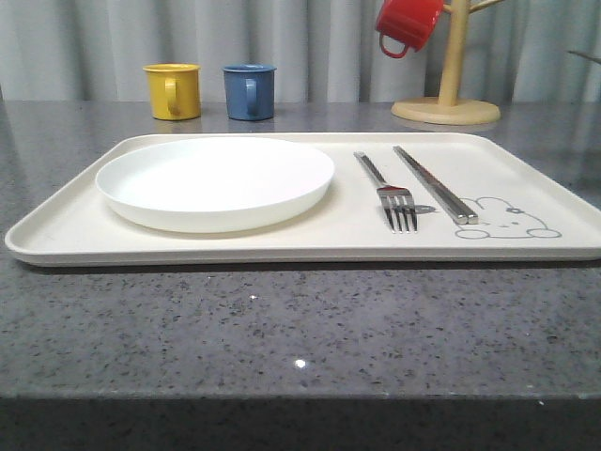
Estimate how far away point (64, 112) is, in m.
0.78
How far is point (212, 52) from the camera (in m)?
0.74
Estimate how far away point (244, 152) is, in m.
0.45
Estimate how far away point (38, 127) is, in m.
0.79
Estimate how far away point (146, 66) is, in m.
0.75
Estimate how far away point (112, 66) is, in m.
0.81
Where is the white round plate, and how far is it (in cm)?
(134, 184), 38.7 cm
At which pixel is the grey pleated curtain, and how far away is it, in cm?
(51, 50), 74.2 cm
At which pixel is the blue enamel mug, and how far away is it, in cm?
(249, 86), 60.3 cm
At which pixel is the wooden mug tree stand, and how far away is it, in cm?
(444, 109), 66.2 cm
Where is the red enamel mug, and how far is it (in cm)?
(402, 25), 60.8 cm
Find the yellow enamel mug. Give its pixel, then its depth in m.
(174, 90), 0.604 m
